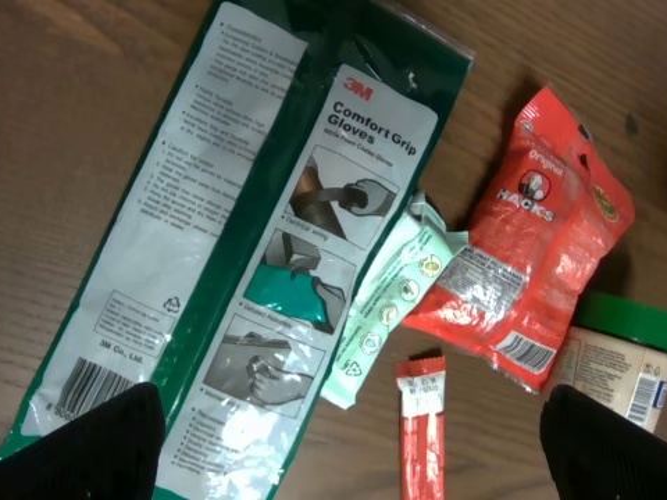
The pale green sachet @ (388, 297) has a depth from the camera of 25.3 cm.
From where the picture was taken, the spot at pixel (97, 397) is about 22.9 cm away.
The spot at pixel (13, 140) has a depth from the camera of 22.4 cm.
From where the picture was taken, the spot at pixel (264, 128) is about 23.3 cm away.
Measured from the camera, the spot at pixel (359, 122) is 23.5 cm away.
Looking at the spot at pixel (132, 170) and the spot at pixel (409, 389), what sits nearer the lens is the spot at pixel (132, 170).
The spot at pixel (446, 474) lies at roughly 30.4 cm from the camera.
